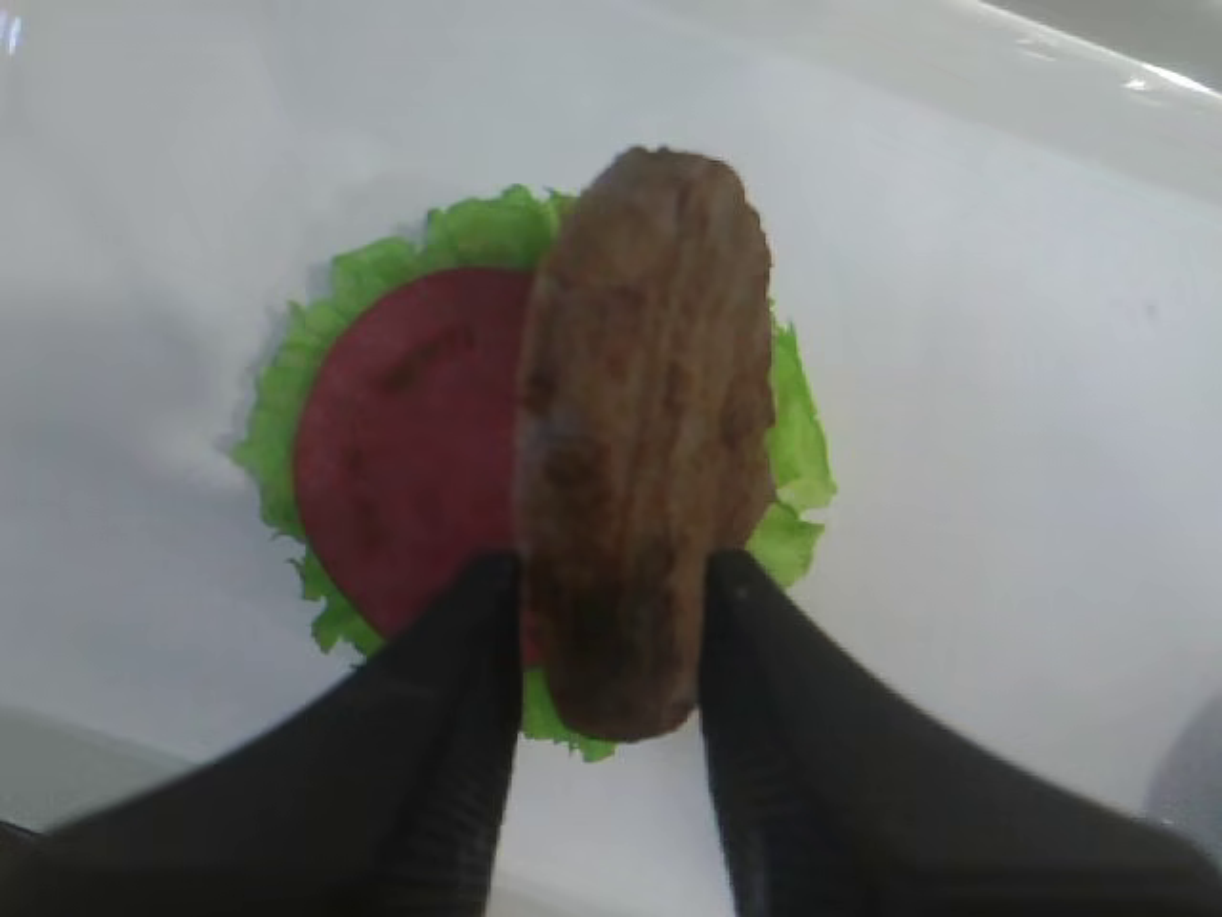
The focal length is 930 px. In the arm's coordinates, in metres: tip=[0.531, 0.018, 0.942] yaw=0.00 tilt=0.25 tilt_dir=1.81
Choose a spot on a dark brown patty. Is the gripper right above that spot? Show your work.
Dark brown patty: pixel (638, 459)
Where the gripper would land: (615, 687)
Gap right in the image ≈ 0.003 m
Gap up in the image ≈ 0.031 m
Image right, in the arm's axes = (cos(yaw), sin(yaw)) = (cos(0.00), sin(0.00)) = (1.000, 0.000)
Image up, in the arm's axes = (-sin(yaw), cos(yaw)) = (0.000, 1.000)
Move = gap right × image right + gap up × image up = 0.003 × (1.000, 0.000) + 0.031 × (0.000, 1.000) = (0.003, 0.031) m
New position = tip + move = (0.531, 0.018) + (0.003, 0.031) = (0.534, 0.049) m
Distance to move = √(0.003² + 0.031²) = 0.031 m
Lined up (within 0.02 m)? 0.031 ≥ 0.02, so no
